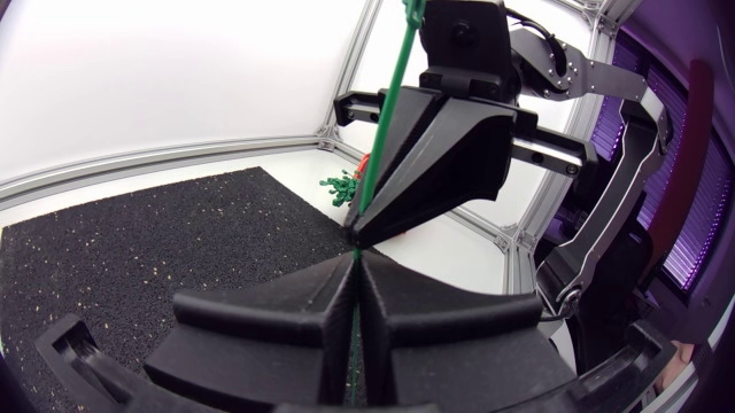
### Depth estimate for pixel column 139, row 241, please. Use inches.
Looks like 10 inches.

### Estimate the camera's range to pixel column 227, row 289. Use inches.
10 inches from the camera.

### Of pixel column 409, row 146 and pixel column 257, row 256, which is a longer way from the camera?
Pixel column 257, row 256 is further.

### depth from camera for pixel column 288, row 140
Use inches.
It's about 29 inches away.

### i need the depth for pixel column 573, row 108
Use inches.
It's about 19 inches away.

### Camera-to-pixel column 198, row 191 range, in inches?
Its depth is about 16 inches.

### Work out how far pixel column 198, row 191 is from pixel column 227, row 289. Use inches.
Looks like 9 inches.

